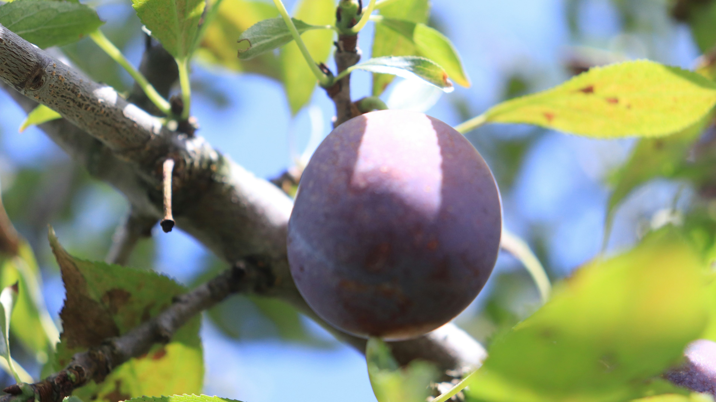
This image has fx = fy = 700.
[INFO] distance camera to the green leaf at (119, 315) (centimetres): 15.4
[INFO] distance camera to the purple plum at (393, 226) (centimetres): 11.5
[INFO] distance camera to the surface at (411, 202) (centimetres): 11.6
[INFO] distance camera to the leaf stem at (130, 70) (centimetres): 15.8
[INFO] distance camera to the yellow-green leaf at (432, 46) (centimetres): 15.0
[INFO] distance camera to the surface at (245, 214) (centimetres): 16.6
